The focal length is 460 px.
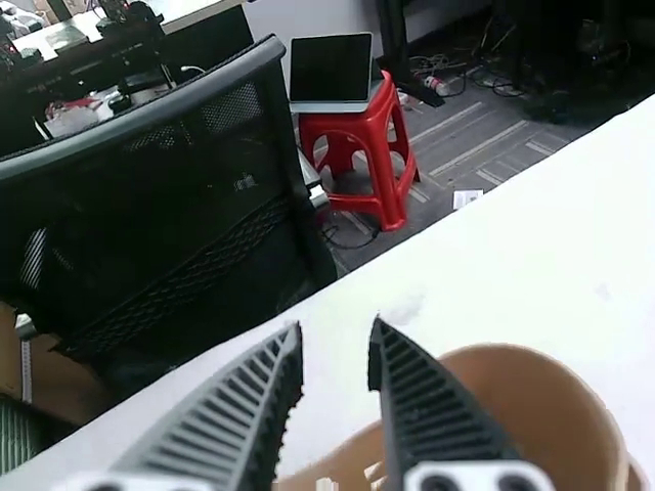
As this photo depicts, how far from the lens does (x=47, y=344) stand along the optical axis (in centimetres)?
67.3

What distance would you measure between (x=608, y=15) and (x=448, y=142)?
0.59 m

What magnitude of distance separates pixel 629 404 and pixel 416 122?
5.292ft

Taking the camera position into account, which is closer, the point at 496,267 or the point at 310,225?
the point at 496,267

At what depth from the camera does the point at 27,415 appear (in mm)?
1091

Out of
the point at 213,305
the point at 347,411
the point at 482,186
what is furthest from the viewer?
the point at 482,186

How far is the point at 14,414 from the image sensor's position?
106.3 centimetres

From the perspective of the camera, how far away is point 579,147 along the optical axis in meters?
0.52

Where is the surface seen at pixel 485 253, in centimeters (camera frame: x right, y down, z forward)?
(15.3, 0.6, 45.0)

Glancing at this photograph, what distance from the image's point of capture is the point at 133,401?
0.42m

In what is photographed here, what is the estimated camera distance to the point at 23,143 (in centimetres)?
106.3

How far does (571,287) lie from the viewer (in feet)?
1.32

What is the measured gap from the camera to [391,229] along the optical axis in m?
1.42

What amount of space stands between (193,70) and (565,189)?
898 mm

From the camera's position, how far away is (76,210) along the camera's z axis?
488mm

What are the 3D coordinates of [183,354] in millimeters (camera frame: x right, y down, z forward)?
(-239, 178, 767)

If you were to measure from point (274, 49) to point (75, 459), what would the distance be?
41.1 cm

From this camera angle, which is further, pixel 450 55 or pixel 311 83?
pixel 450 55

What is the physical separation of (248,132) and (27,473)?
0.40 metres

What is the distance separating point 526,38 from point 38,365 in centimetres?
181.8

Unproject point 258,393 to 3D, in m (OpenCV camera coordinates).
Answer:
(-0.015, 0.031, 0.099)

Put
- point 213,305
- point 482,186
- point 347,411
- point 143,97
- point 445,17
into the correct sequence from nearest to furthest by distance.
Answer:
point 347,411, point 213,305, point 143,97, point 482,186, point 445,17

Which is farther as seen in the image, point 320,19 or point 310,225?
point 320,19
